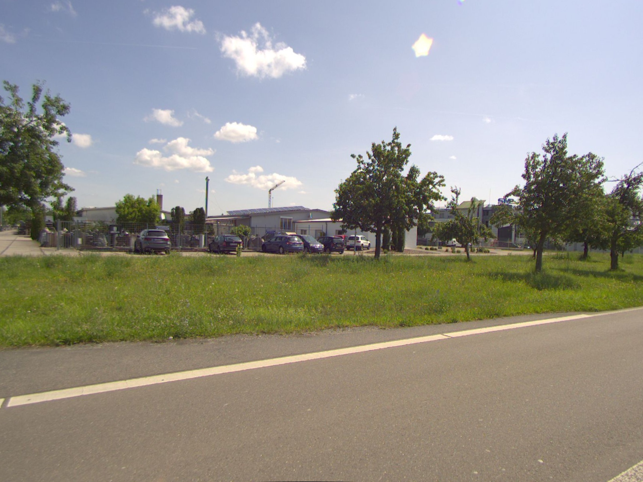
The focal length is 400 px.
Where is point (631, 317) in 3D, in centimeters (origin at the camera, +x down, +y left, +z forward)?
(161, -673, 878)

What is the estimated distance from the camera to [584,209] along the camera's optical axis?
16504mm

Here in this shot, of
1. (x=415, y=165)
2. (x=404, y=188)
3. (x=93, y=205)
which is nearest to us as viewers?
(x=404, y=188)

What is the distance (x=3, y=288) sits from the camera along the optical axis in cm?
854

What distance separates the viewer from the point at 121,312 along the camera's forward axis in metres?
7.50

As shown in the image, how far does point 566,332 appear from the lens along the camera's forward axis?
7.05 meters

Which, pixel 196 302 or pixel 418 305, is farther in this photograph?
pixel 418 305

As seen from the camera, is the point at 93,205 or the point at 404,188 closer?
the point at 404,188

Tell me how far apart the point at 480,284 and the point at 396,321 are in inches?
255

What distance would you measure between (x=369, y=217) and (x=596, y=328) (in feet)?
46.9

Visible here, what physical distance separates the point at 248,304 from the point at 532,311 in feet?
21.2

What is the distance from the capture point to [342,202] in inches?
850

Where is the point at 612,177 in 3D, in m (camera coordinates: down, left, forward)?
(-3.35, -15.88, 22.17)

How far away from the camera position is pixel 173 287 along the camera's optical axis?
958cm

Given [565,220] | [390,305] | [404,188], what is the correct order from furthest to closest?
[404,188] > [565,220] > [390,305]

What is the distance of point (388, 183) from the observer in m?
18.9

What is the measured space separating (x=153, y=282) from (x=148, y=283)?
0.27m

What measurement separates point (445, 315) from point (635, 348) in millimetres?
3026

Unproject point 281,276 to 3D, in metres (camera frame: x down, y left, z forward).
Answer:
(0.98, 1.16, 11.21)

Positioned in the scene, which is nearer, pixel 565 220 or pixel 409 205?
pixel 565 220

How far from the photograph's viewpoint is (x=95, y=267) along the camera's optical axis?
1212cm

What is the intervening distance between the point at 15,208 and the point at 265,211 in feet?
170

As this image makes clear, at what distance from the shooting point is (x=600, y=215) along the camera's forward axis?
17.2 metres
